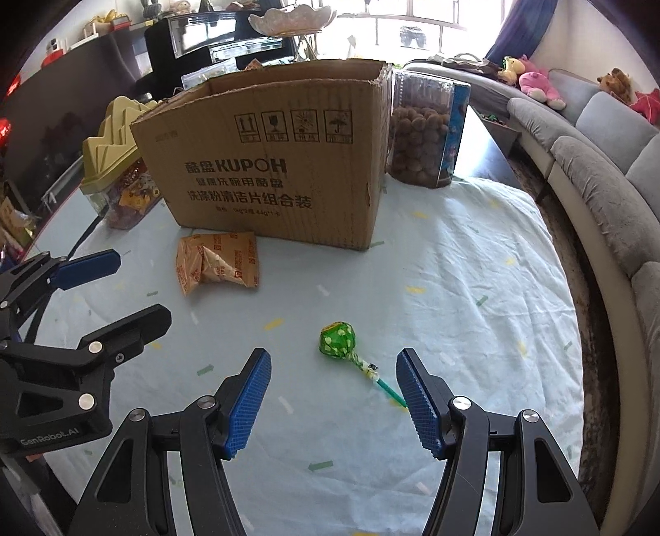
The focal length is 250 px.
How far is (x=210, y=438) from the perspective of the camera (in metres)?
0.060

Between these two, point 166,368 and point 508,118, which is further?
point 508,118

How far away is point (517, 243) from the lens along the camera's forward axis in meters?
0.229

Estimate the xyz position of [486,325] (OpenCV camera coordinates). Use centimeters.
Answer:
(12.4, 3.4, 17.8)

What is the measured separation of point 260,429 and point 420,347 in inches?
4.94

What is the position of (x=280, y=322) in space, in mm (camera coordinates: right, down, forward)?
(-41, 29, 192)

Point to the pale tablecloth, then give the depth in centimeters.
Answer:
(474, 289), 19.9 centimeters

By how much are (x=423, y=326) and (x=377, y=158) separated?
4.97 inches

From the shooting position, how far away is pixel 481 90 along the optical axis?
3.452ft

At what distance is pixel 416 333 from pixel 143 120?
0.293 metres

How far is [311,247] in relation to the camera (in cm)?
23.4

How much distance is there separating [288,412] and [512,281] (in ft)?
0.738

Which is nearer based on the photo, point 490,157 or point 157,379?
point 157,379

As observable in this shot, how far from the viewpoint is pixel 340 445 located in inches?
5.42

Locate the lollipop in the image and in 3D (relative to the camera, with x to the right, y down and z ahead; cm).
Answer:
[337, 339], at (0.3, 3.5, 15.9)

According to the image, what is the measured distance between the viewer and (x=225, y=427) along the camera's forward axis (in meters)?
0.066

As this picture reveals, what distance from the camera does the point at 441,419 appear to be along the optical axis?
6.8 centimetres

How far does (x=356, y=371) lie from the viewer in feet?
0.546

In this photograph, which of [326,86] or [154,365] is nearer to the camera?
[326,86]
